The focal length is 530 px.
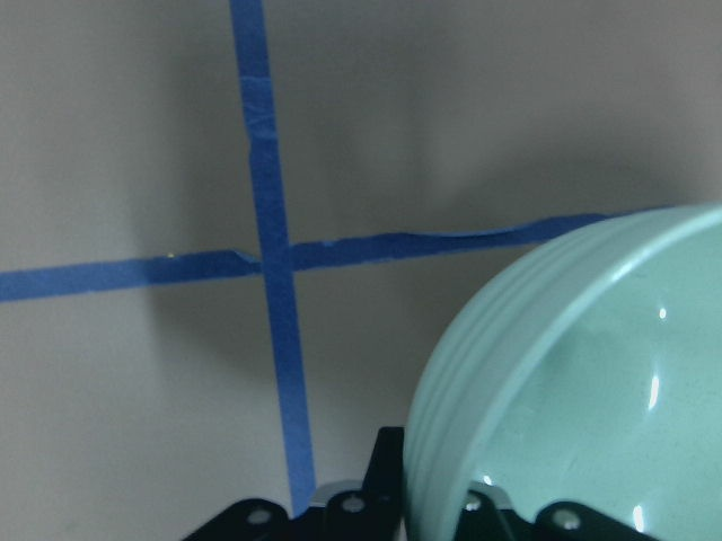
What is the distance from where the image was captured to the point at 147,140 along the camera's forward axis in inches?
6.71

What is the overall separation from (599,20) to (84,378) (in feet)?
0.713

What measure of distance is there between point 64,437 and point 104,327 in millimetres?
44

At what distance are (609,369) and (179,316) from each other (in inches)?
5.99

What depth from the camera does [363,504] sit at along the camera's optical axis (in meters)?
0.110

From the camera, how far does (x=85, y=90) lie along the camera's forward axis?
16.4cm

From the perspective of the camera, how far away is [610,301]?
0.178m

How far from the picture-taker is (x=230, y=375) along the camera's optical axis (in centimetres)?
19.0

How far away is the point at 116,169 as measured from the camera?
0.561 ft

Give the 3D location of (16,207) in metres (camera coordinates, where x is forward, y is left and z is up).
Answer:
(0.169, 0.114, 0.020)

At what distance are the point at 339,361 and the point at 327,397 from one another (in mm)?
15

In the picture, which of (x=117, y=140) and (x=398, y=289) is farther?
(x=398, y=289)

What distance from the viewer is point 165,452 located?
192 mm

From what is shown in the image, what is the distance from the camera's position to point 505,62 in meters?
0.181

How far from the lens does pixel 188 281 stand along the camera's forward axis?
0.182 m

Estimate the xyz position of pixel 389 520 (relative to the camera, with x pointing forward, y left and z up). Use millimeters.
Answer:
(106, -4, -50)

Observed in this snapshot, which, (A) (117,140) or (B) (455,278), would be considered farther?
(B) (455,278)

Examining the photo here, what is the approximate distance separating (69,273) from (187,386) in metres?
0.055

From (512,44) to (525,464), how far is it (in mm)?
146

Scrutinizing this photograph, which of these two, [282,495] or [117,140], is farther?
[282,495]

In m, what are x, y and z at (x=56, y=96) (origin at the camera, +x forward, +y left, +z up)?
(0.164, 0.097, 0.054)
